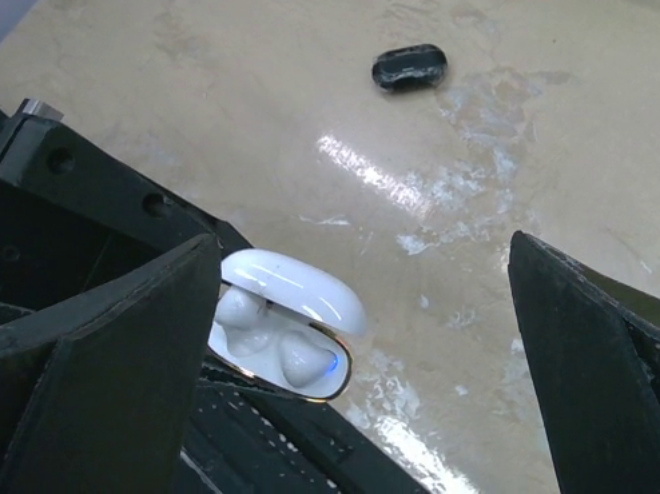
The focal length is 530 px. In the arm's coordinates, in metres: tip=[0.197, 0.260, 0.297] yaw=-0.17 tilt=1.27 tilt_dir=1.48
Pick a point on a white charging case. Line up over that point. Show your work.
White charging case: pixel (295, 306)
Spot straight below the gripper: (449, 337)
Error right in the image: about -0.023 m
Error up in the image: about -0.015 m, ignoring height (the point only appears above the landing spot because of the viewpoint)
Image right, in the arm's axes = (cos(yaw), sin(yaw)) = (cos(-0.17), sin(-0.17)) = (0.986, -0.169)
Image up, in the arm's axes = (-sin(yaw), cos(yaw)) = (0.169, 0.986)
Move = error right * image right + error up * image up = -0.023 * (0.986, -0.169) + (-0.015) * (0.169, 0.986) = (-0.025, -0.011) m
New position = tip + move = (0.197, 0.260) + (-0.025, -0.011) = (0.172, 0.249) m
Length of the move = sqrt((-0.025)^2 + (-0.011)^2) = 0.027 m
Lined up before the move (within 0.02 m)? 0.027 >= 0.02, so no
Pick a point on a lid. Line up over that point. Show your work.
Lid: pixel (281, 279)
Spot straight below the gripper: (449, 337)
Error right in the image: about -0.028 m
Error up in the image: about -0.008 m, ignoring height (the point only appears above the landing spot because of the viewpoint)
Image right, in the arm's axes = (cos(yaw), sin(yaw)) = (cos(-0.17), sin(-0.17)) = (0.986, -0.169)
Image up, in the arm's axes = (-sin(yaw), cos(yaw)) = (0.169, 0.986)
Move = error right * image right + error up * image up = -0.028 * (0.986, -0.169) + (-0.008) * (0.169, 0.986) = (-0.029, -0.003) m
New position = tip + move = (0.197, 0.260) + (-0.029, -0.003) = (0.168, 0.257) m
Length of the move = sqrt((-0.029)^2 + (-0.003)^2) = 0.029 m
Lined up before the move (within 0.02 m)? 0.029 >= 0.02, so no
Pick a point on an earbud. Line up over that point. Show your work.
Earbud: pixel (305, 361)
Spot straight below the gripper: (449, 337)
Error right in the image: about -0.024 m
Error up in the image: about -0.031 m
Image right, in the arm's axes = (cos(yaw), sin(yaw)) = (cos(-0.17), sin(-0.17)) = (0.986, -0.169)
Image up, in the arm's axes = (-sin(yaw), cos(yaw)) = (0.169, 0.986)
Move = error right * image right + error up * image up = -0.024 * (0.986, -0.169) + (-0.031) * (0.169, 0.986) = (-0.029, -0.027) m
New position = tip + move = (0.197, 0.260) + (-0.029, -0.027) = (0.168, 0.233) m
Length of the move = sqrt((-0.029)^2 + (-0.027)^2) = 0.040 m
Lined up before the move (within 0.02 m)? 0.040 >= 0.02, so no
